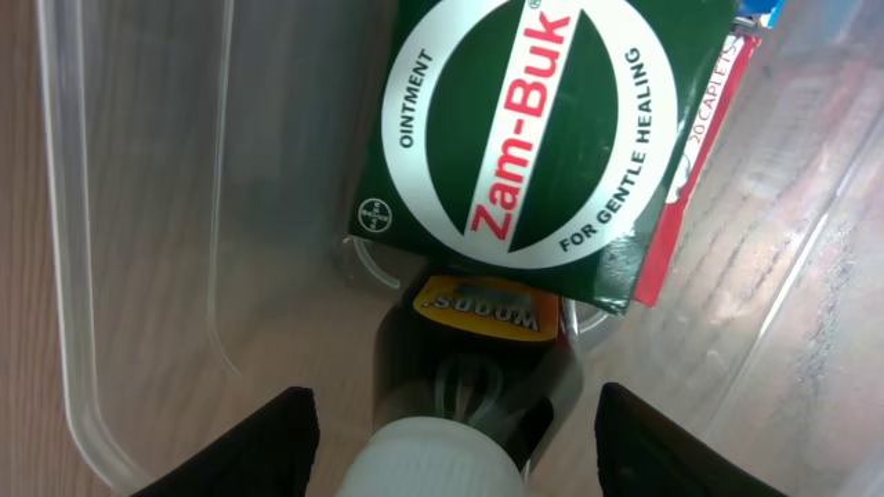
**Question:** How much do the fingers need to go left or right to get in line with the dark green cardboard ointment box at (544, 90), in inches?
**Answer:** right by 0.8 in

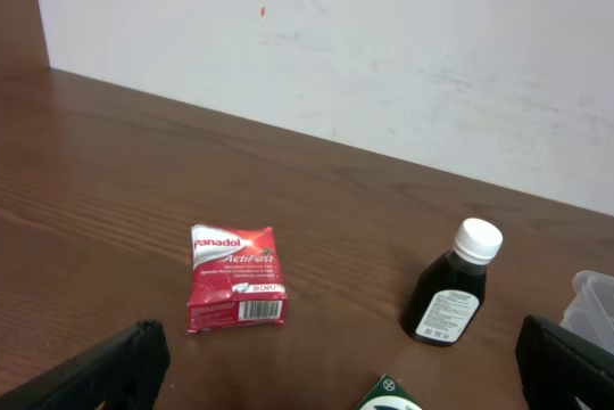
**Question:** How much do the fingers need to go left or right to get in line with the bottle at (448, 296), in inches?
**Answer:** right by 3.4 in

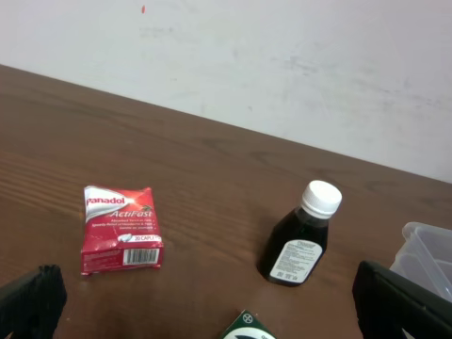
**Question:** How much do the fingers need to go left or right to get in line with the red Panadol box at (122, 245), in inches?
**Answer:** left by 2.7 in

